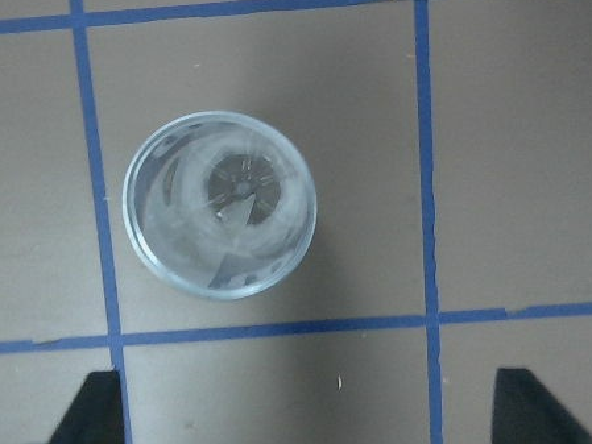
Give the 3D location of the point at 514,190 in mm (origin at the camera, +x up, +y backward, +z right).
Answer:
(23, -458, 159)

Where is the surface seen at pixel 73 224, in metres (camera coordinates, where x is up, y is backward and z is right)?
(-0.002, -0.449, -0.165)

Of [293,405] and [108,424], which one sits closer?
[108,424]

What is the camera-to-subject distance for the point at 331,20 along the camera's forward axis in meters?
0.439

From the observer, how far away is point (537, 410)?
123 mm

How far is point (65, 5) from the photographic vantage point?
43.1cm

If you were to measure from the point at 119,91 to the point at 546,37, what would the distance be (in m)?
0.305

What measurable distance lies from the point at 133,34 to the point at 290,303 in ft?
0.740

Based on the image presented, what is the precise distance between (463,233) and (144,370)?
10.26 inches

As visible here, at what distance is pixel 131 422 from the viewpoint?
469 millimetres

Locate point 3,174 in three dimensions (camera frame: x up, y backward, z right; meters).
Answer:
(0.035, -0.443, -0.215)

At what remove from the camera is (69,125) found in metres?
0.441

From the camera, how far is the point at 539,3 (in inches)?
17.46

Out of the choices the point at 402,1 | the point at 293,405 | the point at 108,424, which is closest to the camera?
the point at 108,424

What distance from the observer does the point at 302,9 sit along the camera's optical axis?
0.438 meters

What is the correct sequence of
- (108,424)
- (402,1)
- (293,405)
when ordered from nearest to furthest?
(108,424), (402,1), (293,405)

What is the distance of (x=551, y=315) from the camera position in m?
0.471

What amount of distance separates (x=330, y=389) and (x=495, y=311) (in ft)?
0.449

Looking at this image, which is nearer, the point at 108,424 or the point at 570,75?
the point at 108,424

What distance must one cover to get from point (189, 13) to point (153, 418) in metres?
0.303

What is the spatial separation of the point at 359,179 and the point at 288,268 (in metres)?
0.102

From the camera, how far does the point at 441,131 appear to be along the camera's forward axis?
0.451m
